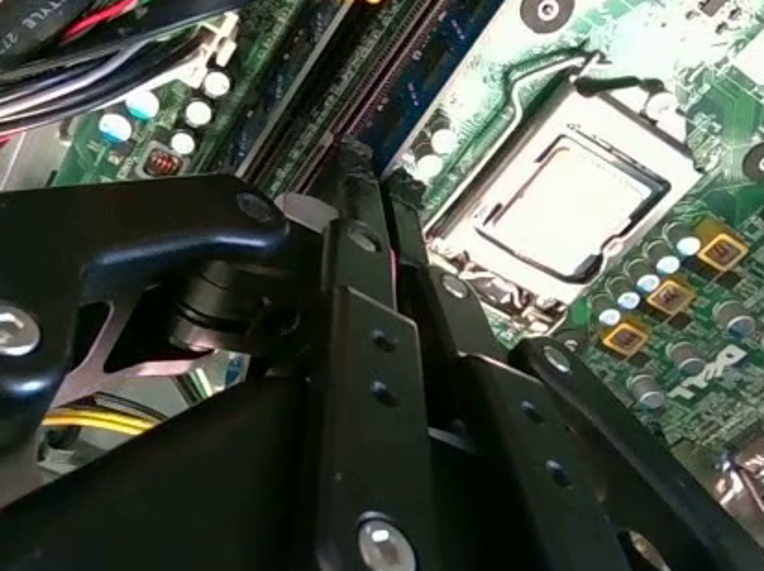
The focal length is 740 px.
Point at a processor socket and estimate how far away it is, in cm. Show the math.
Location: (576, 185)
Opposite edges: (489, 273), (645, 117)
Size in the image = sqrt((645 - 489)^2 + (273 - 117)^2) = 221 px
Physical size ≈ 5.5 cm
Depth = focal length * physical size / size in the image = 740 * 5.5 / 221 = 18.4 cm
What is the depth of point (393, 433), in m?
0.079
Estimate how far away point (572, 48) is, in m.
0.169
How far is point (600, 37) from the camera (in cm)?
16.8
